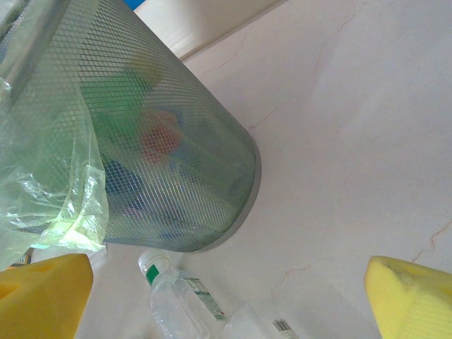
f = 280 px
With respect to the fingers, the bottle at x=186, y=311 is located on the left.
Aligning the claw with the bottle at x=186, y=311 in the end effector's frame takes 0.045 m left and 0.202 m down.
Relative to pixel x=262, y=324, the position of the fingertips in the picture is higher.
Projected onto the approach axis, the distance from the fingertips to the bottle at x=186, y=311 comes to 0.131 m.
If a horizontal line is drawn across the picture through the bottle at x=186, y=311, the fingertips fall above it.
